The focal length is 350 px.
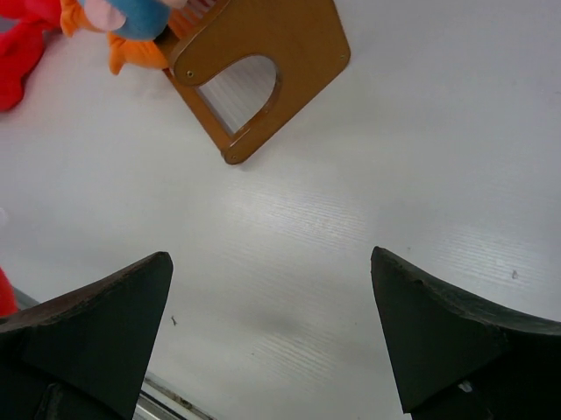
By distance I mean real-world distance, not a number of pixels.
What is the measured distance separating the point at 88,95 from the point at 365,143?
0.47 metres

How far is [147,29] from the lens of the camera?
27.6cm

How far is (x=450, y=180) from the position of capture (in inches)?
13.26

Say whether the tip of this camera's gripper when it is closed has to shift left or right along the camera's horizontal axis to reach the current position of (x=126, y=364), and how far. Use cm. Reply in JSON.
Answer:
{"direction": "left", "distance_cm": 4.2}

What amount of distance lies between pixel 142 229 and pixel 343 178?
0.28m

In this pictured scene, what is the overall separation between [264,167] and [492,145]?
0.789 feet

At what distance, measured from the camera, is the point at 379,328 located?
0.34 meters

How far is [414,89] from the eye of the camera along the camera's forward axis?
1.204ft

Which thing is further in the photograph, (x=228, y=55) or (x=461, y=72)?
(x=461, y=72)

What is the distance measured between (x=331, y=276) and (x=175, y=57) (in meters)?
0.25

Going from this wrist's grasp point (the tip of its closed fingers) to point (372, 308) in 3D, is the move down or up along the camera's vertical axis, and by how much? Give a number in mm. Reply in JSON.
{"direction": "down", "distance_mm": 76}

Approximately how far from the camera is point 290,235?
1.280ft

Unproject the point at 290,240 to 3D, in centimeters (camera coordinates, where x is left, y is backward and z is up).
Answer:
(-0.9, -38.9, -3.1)

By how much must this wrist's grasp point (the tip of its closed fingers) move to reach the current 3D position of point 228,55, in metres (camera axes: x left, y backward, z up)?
(0.040, -0.142, 0.152)

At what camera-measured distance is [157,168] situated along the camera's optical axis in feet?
1.59

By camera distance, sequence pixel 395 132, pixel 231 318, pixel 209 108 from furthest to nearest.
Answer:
pixel 209 108 > pixel 231 318 > pixel 395 132

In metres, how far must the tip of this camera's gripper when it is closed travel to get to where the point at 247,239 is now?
0.26

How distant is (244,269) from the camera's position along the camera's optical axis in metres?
0.40

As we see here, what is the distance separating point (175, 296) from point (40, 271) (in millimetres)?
268

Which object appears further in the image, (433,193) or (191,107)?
(191,107)

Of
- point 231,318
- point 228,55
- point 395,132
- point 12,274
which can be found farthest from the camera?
point 12,274

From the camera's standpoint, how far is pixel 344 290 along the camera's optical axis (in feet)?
1.17

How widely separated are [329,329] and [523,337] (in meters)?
0.32

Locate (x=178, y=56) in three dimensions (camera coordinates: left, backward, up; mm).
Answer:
(81, -269, 122)

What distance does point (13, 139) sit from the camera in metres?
0.63

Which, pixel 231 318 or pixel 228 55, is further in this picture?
pixel 231 318

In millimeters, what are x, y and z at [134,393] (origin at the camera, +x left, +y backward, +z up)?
(48, -111, -59)
